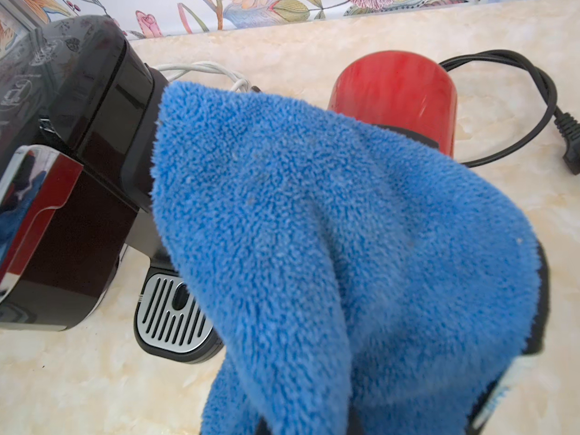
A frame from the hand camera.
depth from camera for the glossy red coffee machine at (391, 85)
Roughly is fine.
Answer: The glossy red coffee machine at (391, 85) sits about 6 inches away.
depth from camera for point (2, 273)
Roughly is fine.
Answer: Point (2, 273) sits about 6 inches away.
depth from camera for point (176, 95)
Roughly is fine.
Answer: Point (176, 95) sits about 4 inches away.
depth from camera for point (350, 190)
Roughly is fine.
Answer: Point (350, 190) sits about 3 inches away.
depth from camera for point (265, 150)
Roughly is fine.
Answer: Point (265, 150) sits about 3 inches away.
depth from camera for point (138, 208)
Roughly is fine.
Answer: Point (138, 208) sits about 9 inches away.
